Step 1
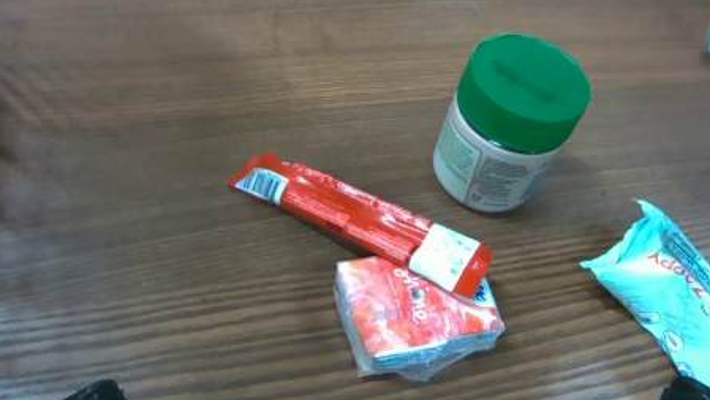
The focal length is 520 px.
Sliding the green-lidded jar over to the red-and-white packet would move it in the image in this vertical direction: down.
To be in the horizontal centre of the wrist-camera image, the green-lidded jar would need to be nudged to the left.
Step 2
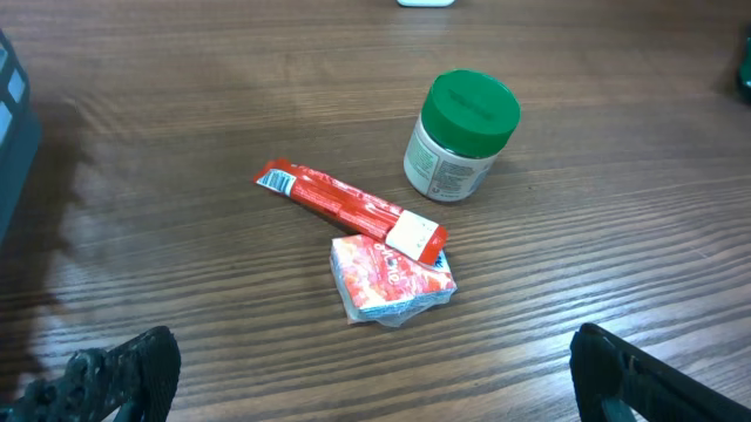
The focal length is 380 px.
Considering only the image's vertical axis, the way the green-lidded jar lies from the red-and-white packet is up.
